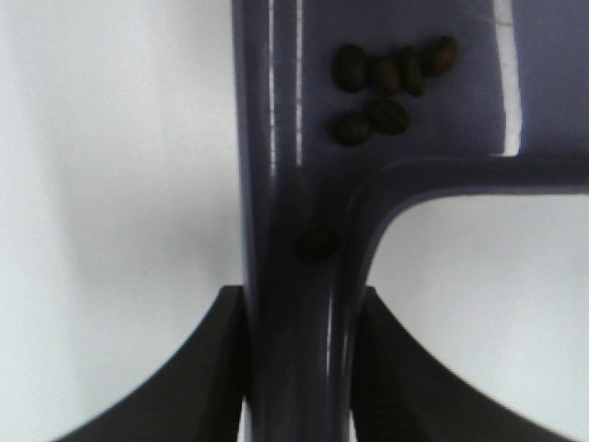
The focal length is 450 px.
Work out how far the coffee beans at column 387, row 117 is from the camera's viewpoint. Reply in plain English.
Its depth is about 12.5 cm.
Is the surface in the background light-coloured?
Yes, the background surface is a pale whitish grey.
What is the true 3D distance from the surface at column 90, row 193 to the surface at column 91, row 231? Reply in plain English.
They're about 1.3 cm apart.
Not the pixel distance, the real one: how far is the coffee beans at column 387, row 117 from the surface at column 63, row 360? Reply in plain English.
That's roughly 14.6 cm.
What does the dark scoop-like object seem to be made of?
Smooth plastic
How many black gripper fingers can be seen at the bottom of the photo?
Two
